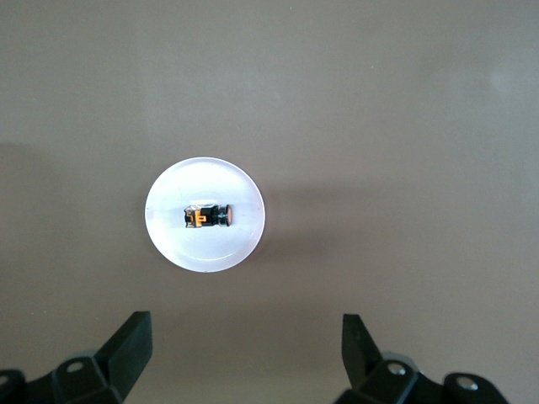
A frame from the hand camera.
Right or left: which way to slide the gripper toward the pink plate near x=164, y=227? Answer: left
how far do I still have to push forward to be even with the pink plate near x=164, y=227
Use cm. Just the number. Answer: 36.1
